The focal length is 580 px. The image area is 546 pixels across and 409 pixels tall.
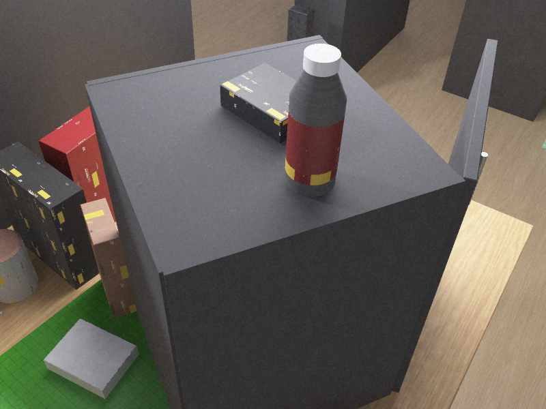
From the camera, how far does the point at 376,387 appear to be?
83.4 centimetres

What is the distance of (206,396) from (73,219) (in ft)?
1.322

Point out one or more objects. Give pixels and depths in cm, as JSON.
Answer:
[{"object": "bottle", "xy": [315, 123], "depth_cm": 49.1}, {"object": "box", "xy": [47, 213], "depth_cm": 87.5}]

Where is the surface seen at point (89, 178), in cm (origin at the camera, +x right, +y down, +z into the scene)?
(-31.3, -4.5, 99.7)

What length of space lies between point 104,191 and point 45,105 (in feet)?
0.663

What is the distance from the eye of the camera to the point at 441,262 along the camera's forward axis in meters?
0.665

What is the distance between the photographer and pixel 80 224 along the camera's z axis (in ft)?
3.037

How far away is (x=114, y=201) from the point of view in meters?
0.749

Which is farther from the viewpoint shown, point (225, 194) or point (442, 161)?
point (442, 161)

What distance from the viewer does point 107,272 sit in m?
0.877

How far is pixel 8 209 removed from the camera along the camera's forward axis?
39.54 inches

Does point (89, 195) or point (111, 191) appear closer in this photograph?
point (111, 191)

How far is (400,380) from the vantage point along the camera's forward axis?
85.1 cm

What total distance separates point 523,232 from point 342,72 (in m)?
0.616

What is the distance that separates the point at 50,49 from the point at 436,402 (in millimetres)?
872

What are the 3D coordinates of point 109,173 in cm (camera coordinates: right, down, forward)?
(-19.4, -3.7, 69.2)

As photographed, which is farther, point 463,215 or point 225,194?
point 463,215

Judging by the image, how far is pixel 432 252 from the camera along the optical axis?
0.641 meters
